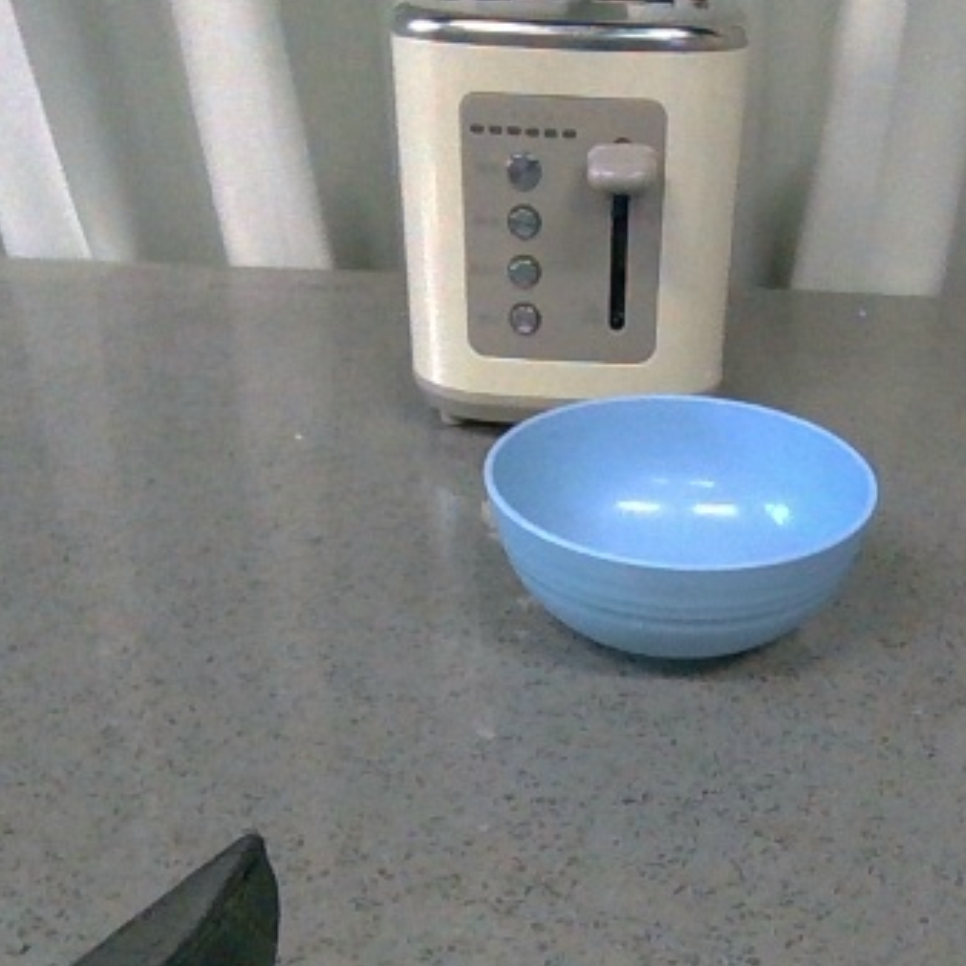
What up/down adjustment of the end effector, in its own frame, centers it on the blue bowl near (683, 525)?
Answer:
Move 5 inches down.
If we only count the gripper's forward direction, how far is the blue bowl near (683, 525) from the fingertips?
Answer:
13 inches in the pointing direction.
